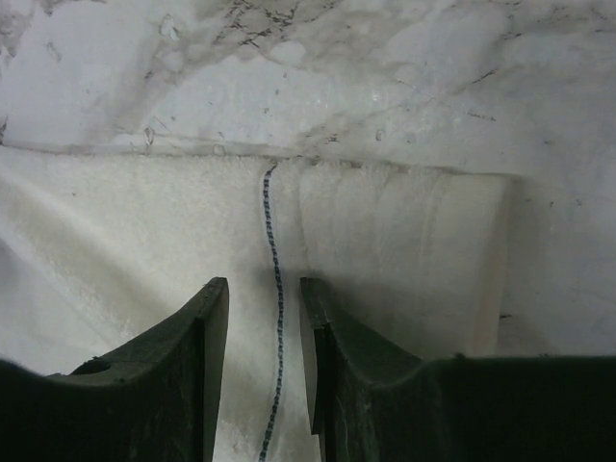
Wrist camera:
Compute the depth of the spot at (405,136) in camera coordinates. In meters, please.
0.126 m

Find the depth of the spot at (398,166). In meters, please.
0.128 m

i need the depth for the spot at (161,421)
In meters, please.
0.064 m

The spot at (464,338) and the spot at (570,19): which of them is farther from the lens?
the spot at (464,338)

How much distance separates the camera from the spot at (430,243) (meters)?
0.125 m

